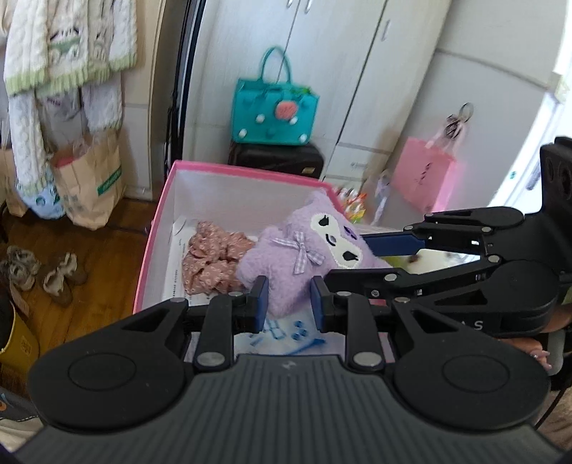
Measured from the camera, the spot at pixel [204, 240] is 0.309 meters away.
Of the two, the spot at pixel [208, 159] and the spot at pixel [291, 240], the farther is the spot at pixel [208, 159].
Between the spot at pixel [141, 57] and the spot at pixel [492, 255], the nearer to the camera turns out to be the spot at pixel [492, 255].
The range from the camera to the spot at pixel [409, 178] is 1.097 meters.
